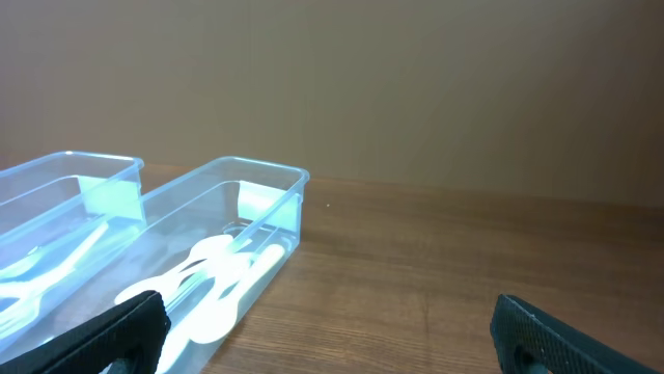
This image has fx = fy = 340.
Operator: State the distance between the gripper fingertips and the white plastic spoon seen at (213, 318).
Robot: Around 22.8 centimeters
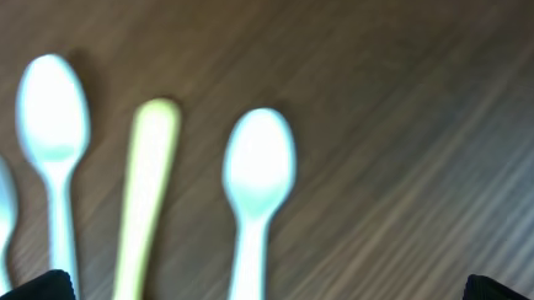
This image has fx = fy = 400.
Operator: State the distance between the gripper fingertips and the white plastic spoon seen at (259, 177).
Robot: Around 11.1 centimeters
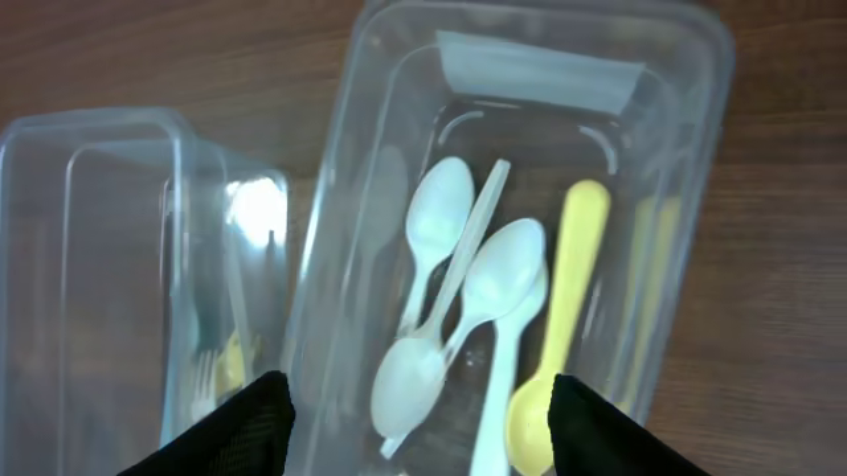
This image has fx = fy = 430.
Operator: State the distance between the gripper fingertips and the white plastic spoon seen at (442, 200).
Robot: Around 17.1 centimeters
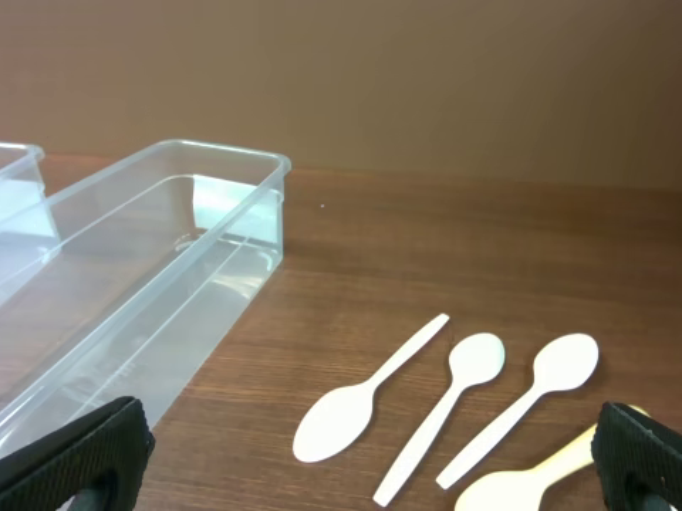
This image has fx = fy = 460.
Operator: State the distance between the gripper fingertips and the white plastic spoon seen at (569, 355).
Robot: Around 29.1 centimeters
